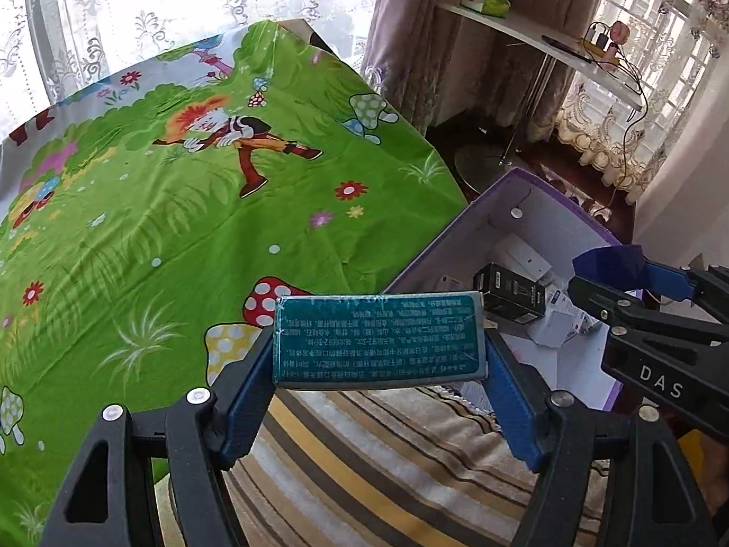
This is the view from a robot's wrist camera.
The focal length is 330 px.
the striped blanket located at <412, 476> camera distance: 126 mm
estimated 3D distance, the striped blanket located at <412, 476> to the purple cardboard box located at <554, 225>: 403 mm
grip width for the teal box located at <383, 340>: 30 mm
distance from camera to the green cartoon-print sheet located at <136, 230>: 277 mm
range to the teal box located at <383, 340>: 98 mm
